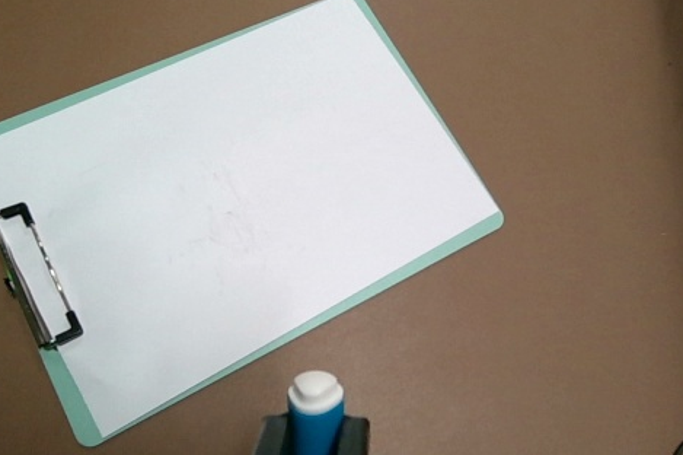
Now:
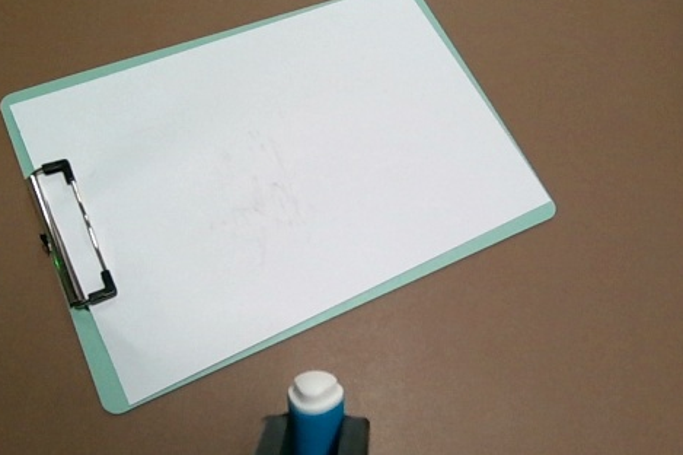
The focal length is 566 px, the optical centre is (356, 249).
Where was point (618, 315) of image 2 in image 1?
[564, 319]
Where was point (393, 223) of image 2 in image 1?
[347, 244]
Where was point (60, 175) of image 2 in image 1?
[19, 219]
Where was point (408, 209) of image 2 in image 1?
[360, 228]
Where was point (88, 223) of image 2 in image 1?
[49, 265]
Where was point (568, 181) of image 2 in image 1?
[516, 189]
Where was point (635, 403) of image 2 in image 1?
[580, 402]
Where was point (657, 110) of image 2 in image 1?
[604, 110]
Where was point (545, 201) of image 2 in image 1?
[493, 212]
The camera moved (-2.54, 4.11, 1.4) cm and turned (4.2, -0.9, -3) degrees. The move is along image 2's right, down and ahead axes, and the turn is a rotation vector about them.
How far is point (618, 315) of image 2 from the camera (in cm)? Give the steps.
Match in image 1: (564, 319)
Lens distortion: small
With the camera's turn undone = (564, 319) rotated by (-4.2, 0.9, 3) degrees = (572, 373)
Parallax in y = 373 - 315 = 58 px
Pixels from centre = 373 - 249 = 124 px
Depth = (focal length * move down - pixels from centre * move ahead) / parallax = (566 * 4.11 - 124 * 1.4) / 58 = (2326.26 - 173.6) / 58 = 2152.66 / 58 = 37.1 cm
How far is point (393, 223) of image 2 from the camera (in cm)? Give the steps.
Match in image 1: (347, 244)
Lens distortion: small
With the camera's turn undone = (347, 244) rotated by (-4.2, 0.9, 3) degrees = (355, 285)
Parallax in y = 285 - 223 = 62 px
Pixels from centre = 285 - 249 = 36 px
Depth = (focal length * move down - pixels from centre * move ahead) / parallax = (566 * 4.11 - 36 * 1.4) / 62 = (2326.26 - 50.4) / 62 = 2275.86 / 62 = 36.7 cm
